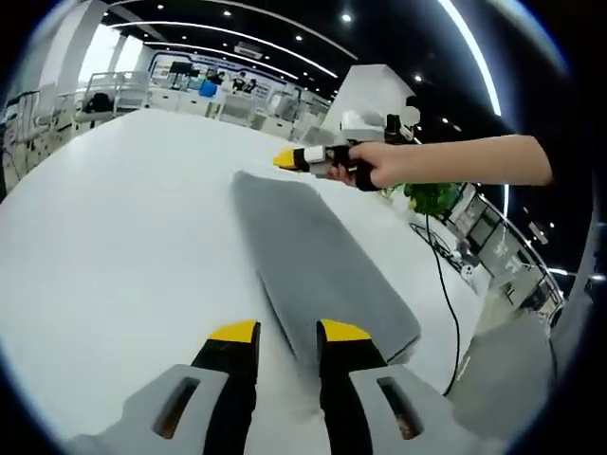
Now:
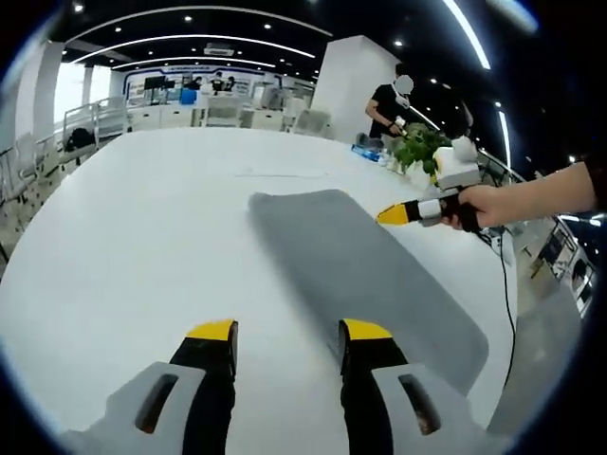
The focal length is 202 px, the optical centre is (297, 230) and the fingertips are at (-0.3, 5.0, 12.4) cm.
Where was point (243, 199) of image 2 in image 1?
[229, 175]
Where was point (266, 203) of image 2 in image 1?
[247, 181]
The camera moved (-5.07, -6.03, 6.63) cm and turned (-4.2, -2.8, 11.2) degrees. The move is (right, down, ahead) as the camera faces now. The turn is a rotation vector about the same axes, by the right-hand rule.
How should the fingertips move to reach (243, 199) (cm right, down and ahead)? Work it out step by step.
Same point in image 1: (229, 175)
Lens distortion: too large to triangulate
Depth: about 30.6 cm
Right of the camera: about -8.5 cm
Down from the camera: about -4.9 cm
From the fingertips = (right, down, depth) - fingertips = (-8.5, -4.9, 30.6) - (-0.3, 5.0, 12.4) = (-8.2, -9.9, 18.2) cm
Is that point where the fingertips would close? no
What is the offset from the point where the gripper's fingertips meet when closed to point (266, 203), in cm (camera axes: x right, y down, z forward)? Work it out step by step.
Same point in image 1: (247, 181)
Lens distortion: small
Without the rotation = (247, 181) rotated by (4.2, 2.8, -11.2) degrees = (246, 176)
Shift in y = 176 - 203 = -27 px
Pixels from centre = 176 - 230 = -54 px
Depth = (focal length * move down - pixels from centre * move ahead) / shift = (202 * (-6.03) - (-54) * 6.63) / (-27) = (-1218.06 - (-358.02)) / (-27) = -860.04 / (-27) = 31.9 cm
Right of the camera = (x - centre x) * depth / focal length = (266 - 297) * 31.9 / 202 = -4.9 cm
Down from the camera = (y - centre y) * depth / focal length = (203 - 230) * 31.9 / 202 = -4.3 cm
From the fingertips = (right, down, depth) - fingertips = (-4.9, -4.3, 31.9) - (-0.3, 5.0, 12.4) = (-4.6, -9.3, 19.5) cm
Is that point where the fingertips would close? no
